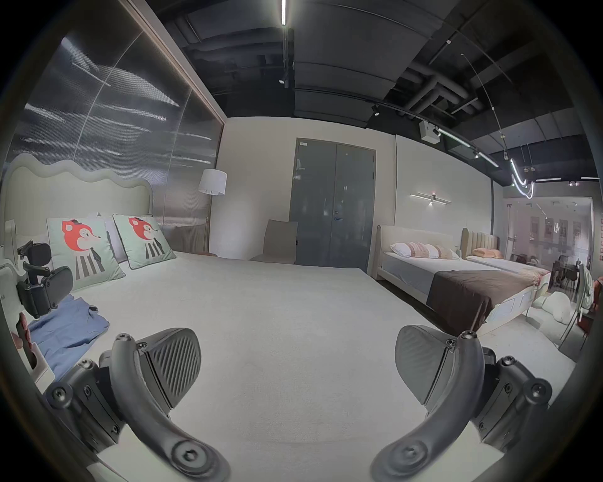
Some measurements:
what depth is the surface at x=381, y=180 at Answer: Around 2.885 meters.
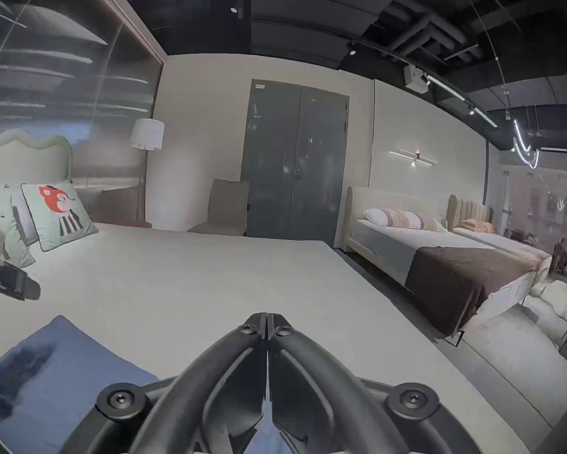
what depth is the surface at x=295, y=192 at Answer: Around 2.865 meters.
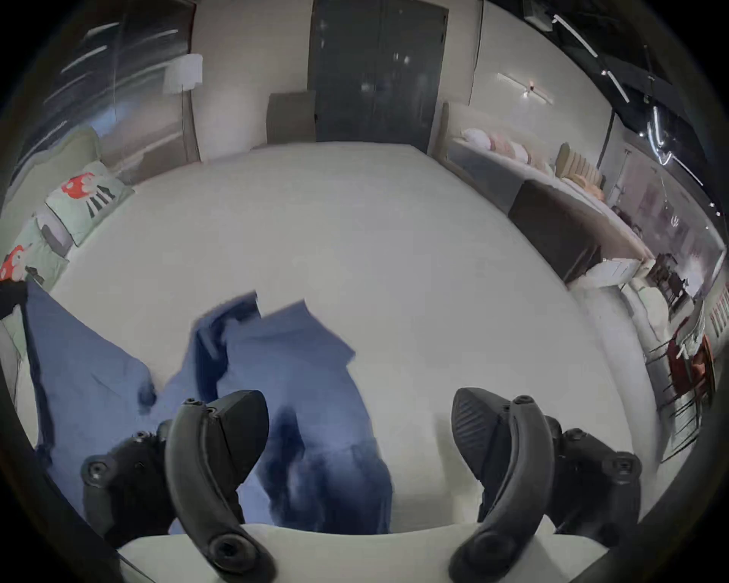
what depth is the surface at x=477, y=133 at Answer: Around 1.691 meters.
